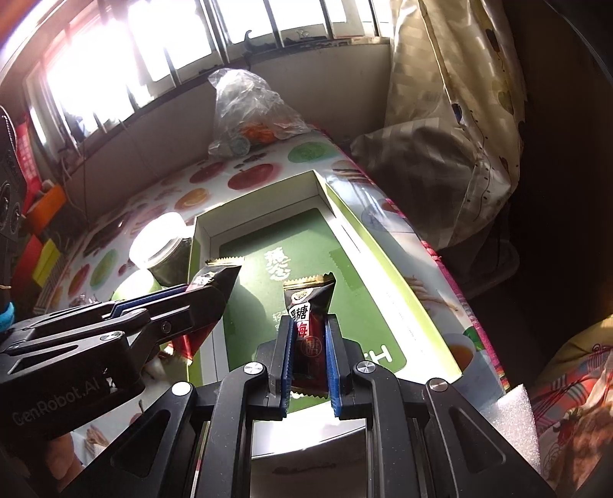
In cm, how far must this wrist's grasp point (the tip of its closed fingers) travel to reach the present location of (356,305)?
5.4

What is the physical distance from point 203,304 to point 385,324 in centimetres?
11.8

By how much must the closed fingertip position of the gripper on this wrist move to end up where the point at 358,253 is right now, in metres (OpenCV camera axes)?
(0.044, -0.043, 0.070)

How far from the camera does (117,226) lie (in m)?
0.416

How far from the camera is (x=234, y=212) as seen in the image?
26.0 cm

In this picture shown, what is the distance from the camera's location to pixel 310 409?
127 millimetres

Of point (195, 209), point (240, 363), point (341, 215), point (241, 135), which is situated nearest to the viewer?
point (240, 363)

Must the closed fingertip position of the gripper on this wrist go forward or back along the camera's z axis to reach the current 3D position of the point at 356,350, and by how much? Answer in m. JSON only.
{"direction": "back", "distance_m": 0.037}

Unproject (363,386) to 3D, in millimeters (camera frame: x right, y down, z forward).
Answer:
(20, 44, 72)

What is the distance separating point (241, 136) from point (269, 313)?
0.411 meters

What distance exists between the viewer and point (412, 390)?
0.222ft

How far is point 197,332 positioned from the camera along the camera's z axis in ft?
0.337

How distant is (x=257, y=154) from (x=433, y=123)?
0.394 metres

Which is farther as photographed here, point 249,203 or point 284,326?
point 249,203

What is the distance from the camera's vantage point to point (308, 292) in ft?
0.403

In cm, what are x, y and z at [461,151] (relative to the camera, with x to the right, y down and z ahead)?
(33.9, -23.7, 39.2)

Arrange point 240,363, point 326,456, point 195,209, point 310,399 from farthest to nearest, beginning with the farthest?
point 195,209
point 240,363
point 310,399
point 326,456

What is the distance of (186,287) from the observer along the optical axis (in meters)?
0.123

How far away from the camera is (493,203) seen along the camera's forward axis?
0.361 meters

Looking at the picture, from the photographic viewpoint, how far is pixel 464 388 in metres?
0.108

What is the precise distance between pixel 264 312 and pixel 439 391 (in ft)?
0.478

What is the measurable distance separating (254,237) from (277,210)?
0.152 ft

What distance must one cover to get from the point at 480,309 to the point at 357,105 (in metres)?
0.668

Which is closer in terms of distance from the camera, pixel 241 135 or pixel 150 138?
pixel 241 135

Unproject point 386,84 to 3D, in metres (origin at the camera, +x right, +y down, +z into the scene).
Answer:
(0.228, -0.495, 0.498)

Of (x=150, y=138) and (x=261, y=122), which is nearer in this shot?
(x=261, y=122)

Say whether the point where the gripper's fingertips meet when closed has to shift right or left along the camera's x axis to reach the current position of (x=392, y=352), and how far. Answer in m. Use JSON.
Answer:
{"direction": "right", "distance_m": 0.056}
